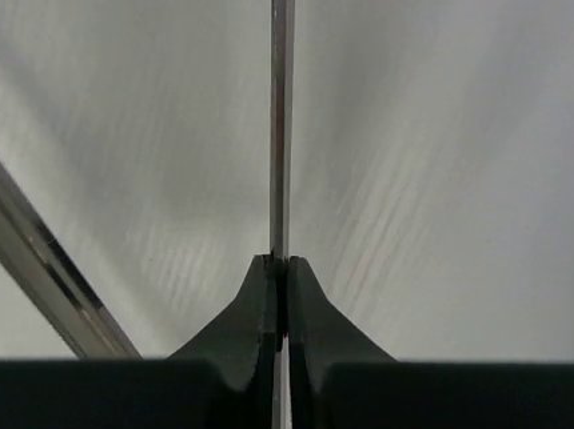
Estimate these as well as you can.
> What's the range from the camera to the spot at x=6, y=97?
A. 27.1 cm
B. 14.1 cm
B
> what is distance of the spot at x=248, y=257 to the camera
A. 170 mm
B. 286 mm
A
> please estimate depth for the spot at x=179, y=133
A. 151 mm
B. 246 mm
A
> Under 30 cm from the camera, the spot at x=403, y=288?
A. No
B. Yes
B
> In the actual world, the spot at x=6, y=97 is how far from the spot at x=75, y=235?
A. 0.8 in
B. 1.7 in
B
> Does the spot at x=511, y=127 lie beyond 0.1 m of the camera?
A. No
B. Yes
B
